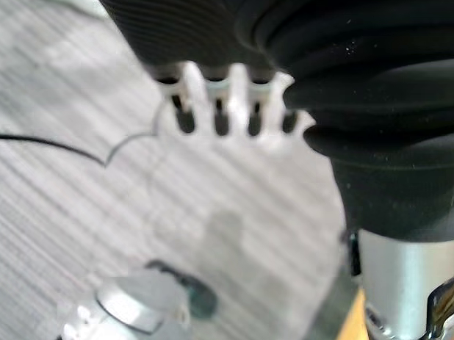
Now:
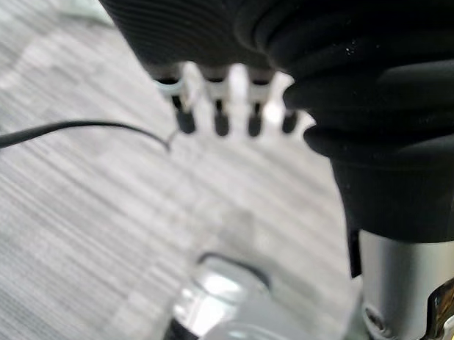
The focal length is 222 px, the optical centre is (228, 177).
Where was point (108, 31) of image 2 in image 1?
[81, 18]
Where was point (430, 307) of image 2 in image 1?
on the gripper
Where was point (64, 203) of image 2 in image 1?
[0, 194]
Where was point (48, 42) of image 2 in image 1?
[12, 21]
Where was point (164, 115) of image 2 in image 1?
[129, 111]
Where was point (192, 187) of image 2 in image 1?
[149, 190]
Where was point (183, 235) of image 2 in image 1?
[130, 241]
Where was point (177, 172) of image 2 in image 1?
[134, 173]
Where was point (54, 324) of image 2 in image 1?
out of view
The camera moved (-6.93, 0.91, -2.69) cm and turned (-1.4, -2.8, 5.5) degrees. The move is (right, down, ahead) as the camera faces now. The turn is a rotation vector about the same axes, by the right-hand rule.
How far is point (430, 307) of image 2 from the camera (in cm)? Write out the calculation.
Same point in image 1: it moves with the camera, so can't triangulate
Depth ≈ 7.0 cm
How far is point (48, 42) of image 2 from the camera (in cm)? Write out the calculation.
Same point in image 1: (12, 21)
Lens distortion: too large to triangulate
Depth ≈ 59.5 cm
